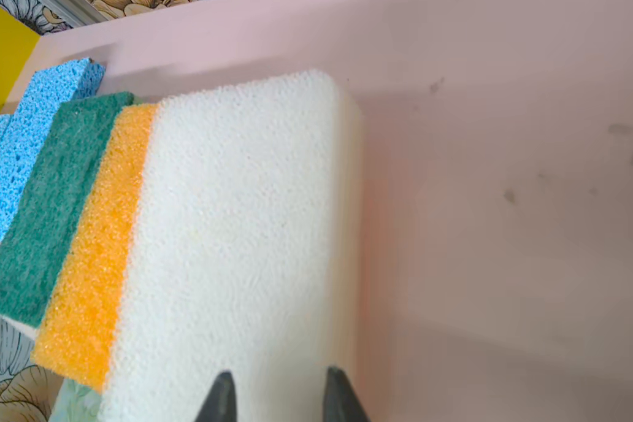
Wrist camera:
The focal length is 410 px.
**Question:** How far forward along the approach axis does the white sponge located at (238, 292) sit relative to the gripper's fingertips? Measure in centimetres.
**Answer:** About 3.1 cm along the axis.

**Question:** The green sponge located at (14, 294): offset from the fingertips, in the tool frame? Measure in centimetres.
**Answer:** The fingertips will meet the green sponge located at (14, 294) after a gripper-frame move of 12.8 cm left, 6.1 cm down and 9.3 cm forward.

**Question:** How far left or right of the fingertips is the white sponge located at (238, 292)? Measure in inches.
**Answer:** From here, 0.4 in left.

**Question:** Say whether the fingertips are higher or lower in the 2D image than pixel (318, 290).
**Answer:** In the 2D image, the fingertips appear lower than pixel (318, 290).

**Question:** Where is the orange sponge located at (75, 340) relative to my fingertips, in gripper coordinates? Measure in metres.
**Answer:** It's 0.081 m left, 0.050 m down and 0.057 m forward in the gripper's frame.

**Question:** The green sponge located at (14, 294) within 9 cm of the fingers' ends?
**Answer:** Nope

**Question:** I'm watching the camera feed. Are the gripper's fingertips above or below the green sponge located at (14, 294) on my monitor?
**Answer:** In the camera image, the gripper's fingertips are below the green sponge located at (14, 294).

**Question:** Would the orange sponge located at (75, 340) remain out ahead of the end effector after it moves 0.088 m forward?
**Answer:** Nope

